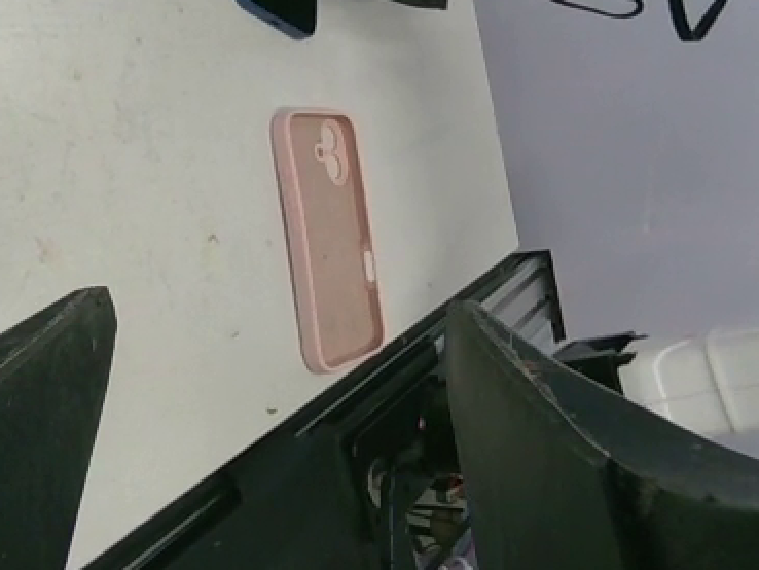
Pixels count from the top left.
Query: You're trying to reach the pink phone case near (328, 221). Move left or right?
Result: Right.
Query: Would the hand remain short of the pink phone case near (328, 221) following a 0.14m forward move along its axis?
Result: Yep.
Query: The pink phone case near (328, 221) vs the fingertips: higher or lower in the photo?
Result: Higher.
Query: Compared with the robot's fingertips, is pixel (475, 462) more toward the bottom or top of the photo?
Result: Bottom.
